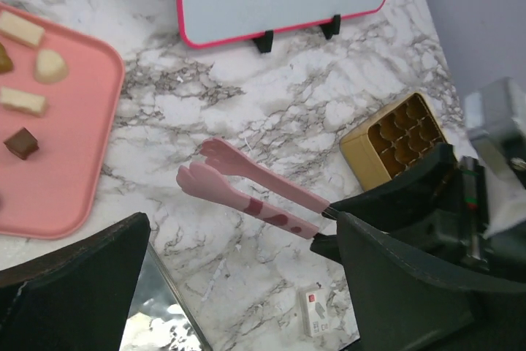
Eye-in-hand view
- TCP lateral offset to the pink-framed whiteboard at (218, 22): 1.5 inches left.
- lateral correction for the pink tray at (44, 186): Left.
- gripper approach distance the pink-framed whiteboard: 12.7 inches.
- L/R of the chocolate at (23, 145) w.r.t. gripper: Left.
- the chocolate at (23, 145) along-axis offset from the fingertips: 4.8 inches.
